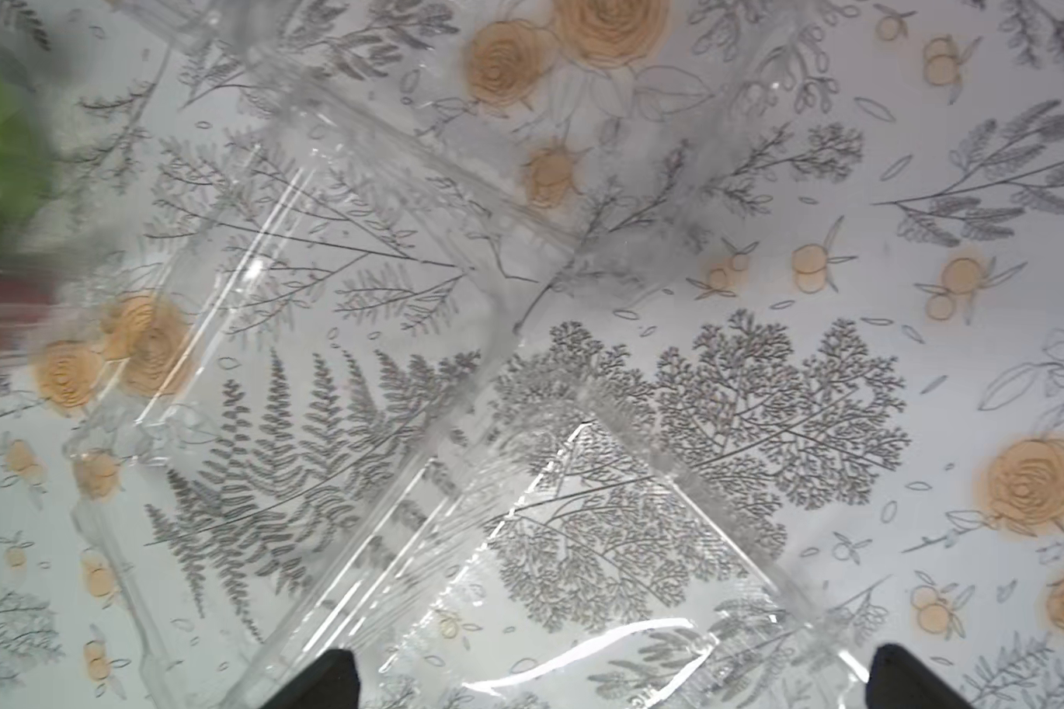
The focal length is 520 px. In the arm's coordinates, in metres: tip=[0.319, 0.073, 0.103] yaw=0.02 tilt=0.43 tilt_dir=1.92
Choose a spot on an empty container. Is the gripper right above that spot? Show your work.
Empty container: pixel (581, 554)
Spot straight below the gripper: (645, 513)
Error right in the picture ~ -0.023 m
Error up in the picture ~ -0.016 m
Picture right, in the arm's axes = (cos(yaw), sin(yaw)) = (cos(0.02), sin(0.02)) = (1.000, 0.020)
Picture up, in the arm's axes = (-sin(yaw), cos(yaw)) = (-0.020, 1.000)
Move = error right * picture right + error up * picture up = -0.023 * (1.000, 0.020) + (-0.016) * (-0.020, 1.000) = (-0.023, -0.016) m
New position = tip + move = (0.319, 0.073) + (-0.023, -0.016) = (0.296, 0.057) m
Length of the move = sqrt((-0.023)**2 + (-0.016)**2) = 0.028 m
Lined up (within 0.02 m)? 0.028 >= 0.02, so no
